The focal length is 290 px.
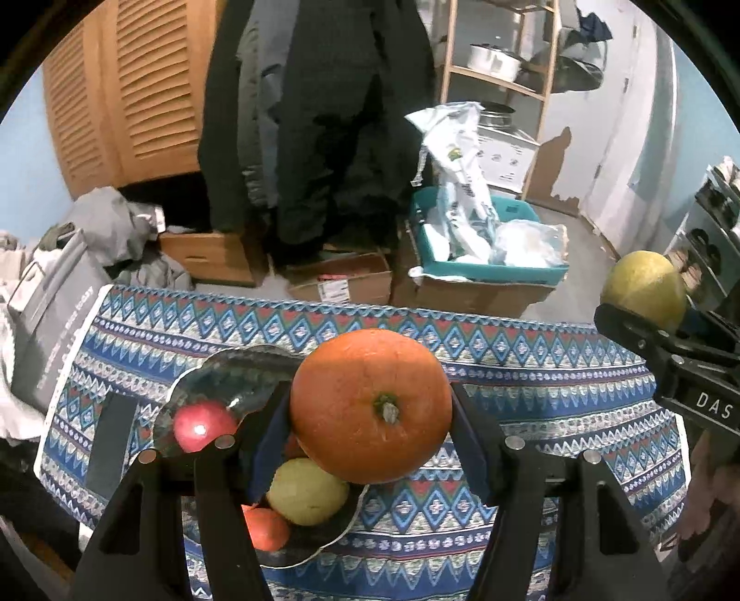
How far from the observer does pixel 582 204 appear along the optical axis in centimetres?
143.1

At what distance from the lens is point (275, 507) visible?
201mm

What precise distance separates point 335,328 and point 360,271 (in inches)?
16.77

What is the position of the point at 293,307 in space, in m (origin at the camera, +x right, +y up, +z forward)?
(-0.102, 0.006, 0.378)

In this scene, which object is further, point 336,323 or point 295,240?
point 295,240

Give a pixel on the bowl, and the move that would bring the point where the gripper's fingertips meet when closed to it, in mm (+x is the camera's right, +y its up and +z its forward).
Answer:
(222, 370), offset (-185, -40, 193)

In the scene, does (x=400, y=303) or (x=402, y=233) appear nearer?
(x=402, y=233)

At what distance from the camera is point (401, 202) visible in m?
0.59

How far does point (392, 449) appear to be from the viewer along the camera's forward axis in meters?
0.08

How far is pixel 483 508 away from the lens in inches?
9.28

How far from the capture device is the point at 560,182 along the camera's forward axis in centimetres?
135.4

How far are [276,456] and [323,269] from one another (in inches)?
28.46

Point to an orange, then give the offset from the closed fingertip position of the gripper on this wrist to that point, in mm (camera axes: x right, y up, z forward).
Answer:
[370,407], offset (1, 5, -46)

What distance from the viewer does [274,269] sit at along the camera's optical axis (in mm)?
911

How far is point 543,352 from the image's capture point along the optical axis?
36.2 centimetres

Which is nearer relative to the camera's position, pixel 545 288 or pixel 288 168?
pixel 288 168

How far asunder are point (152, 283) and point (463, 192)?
0.85 metres

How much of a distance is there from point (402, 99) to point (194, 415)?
59.0cm

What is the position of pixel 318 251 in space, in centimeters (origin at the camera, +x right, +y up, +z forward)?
(-15.0, 18.4, 84.6)
